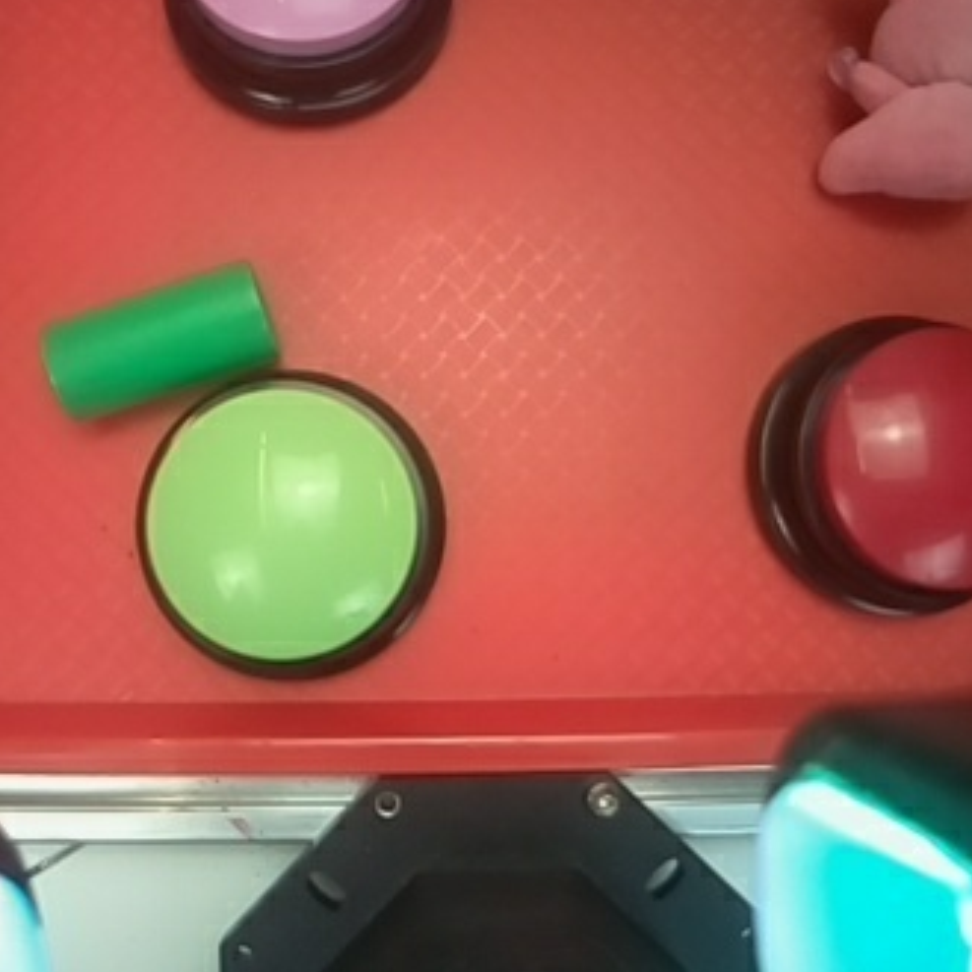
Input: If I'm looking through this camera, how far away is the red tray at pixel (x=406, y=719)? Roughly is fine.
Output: Around 0.28 m
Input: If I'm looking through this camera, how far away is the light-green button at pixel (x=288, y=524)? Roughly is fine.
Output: Around 0.25 m
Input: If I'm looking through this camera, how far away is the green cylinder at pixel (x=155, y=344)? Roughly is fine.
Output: Around 0.26 m
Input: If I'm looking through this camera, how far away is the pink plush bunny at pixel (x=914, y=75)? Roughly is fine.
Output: Around 0.27 m
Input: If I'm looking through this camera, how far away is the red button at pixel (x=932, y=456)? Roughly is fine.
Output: Around 0.26 m
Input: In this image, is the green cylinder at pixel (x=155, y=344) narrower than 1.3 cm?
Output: Nope
